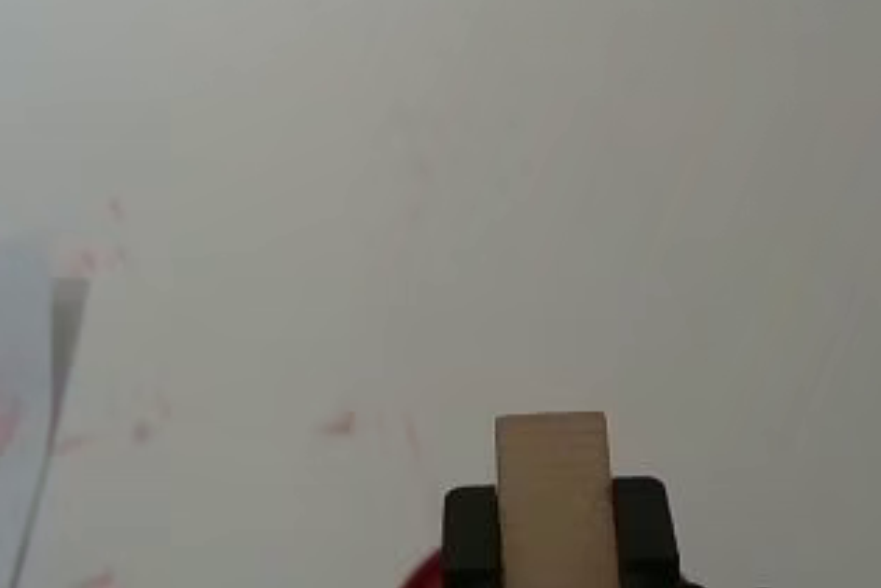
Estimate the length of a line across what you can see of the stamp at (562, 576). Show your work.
True size ≈ 1.6 cm
Edges: (502, 579), (619, 575)
Size in the image = sqrt((619 - 502)^2 + (579 - 575)^2) = 117 px
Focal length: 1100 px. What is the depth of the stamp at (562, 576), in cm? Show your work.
Distance from the camera = focal length * true size / size in the image = 1100 * 1.6 / 117 = 15.0 cm
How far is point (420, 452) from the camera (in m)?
0.241
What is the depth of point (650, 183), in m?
0.289
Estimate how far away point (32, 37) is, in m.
0.309
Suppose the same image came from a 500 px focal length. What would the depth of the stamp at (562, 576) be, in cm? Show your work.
Distance from the camera = focal length * true size / size in the image = 500 * 1.6 / 117 = 6.8 cm
